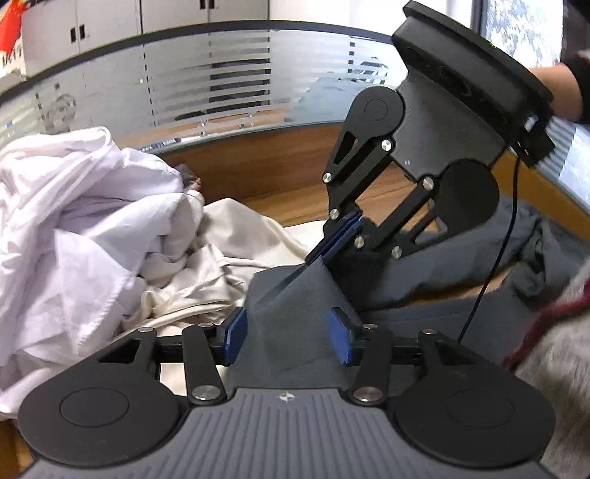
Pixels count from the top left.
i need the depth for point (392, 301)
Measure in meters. Its depth is about 0.351 m.
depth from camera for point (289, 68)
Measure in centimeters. About 42.9 cm from the camera.
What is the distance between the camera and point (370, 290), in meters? Maybe 0.357 m.
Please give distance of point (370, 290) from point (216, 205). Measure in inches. They're about 10.4 in apart.
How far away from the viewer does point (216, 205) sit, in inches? Maybe 16.6 in.
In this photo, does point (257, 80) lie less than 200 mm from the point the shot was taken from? no
